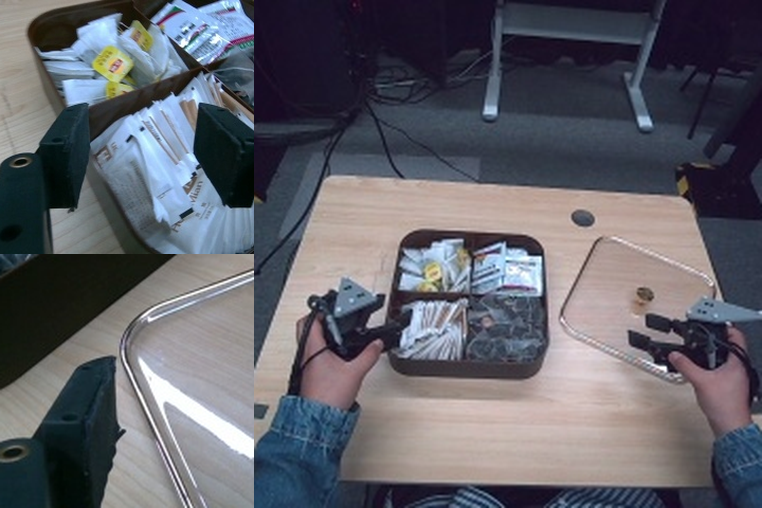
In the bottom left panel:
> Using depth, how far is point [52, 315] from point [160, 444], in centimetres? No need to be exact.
about 11 cm
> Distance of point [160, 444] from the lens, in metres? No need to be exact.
about 0.19 m
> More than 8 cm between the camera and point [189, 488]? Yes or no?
yes
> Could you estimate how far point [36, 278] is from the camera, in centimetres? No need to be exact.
about 21 cm
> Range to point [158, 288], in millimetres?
about 262 mm
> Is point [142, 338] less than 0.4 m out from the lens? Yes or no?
yes
